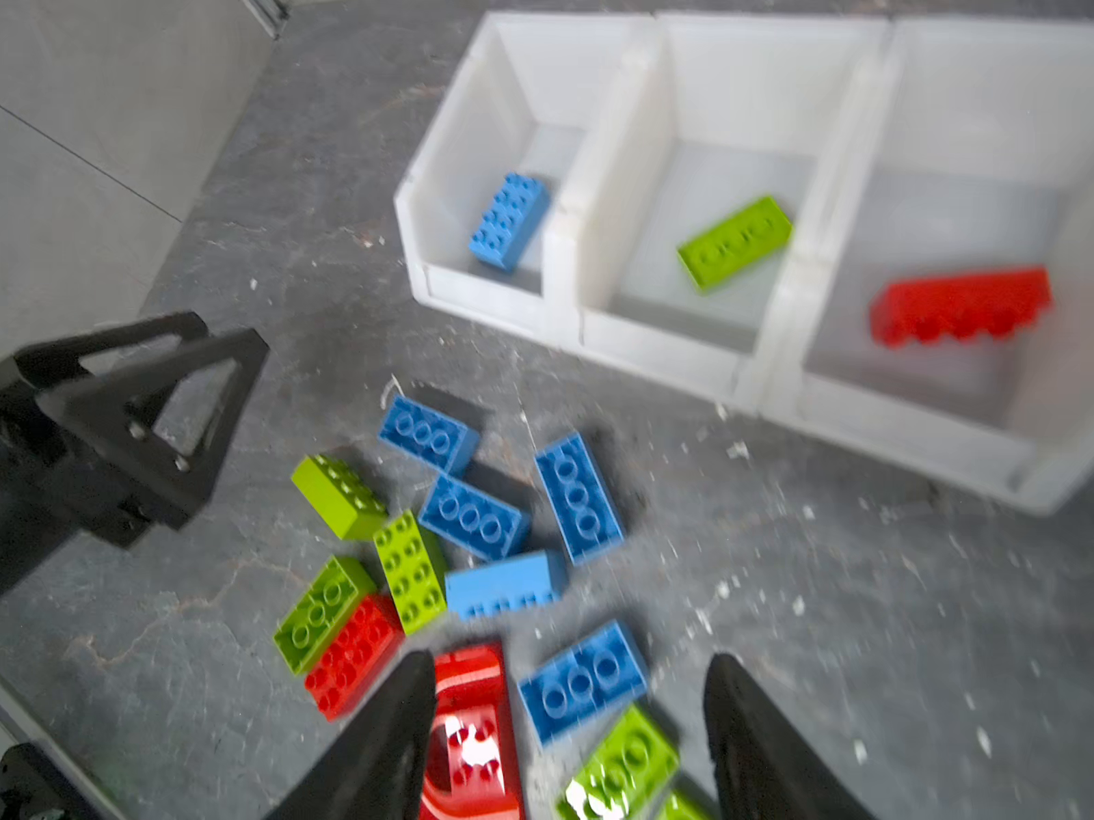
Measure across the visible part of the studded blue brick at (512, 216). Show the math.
Real span: about 6.6 cm
Opposite edges: (487, 263), (533, 179)
Span in pixels = sqrt((533 - 487)^2 + (263 - 179)^2) = 96 px
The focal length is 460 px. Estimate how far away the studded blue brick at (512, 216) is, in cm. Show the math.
Distance from the camera = focal length * real span / span in pixels = 460 * 6.6 / 96 = 31.6 cm
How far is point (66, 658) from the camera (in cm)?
38.3
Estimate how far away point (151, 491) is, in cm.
19.6
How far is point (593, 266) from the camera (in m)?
0.267
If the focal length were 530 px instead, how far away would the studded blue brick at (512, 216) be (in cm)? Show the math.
Distance from the camera = focal length * real span / span in pixels = 530 * 6.6 / 96 = 36.4 cm
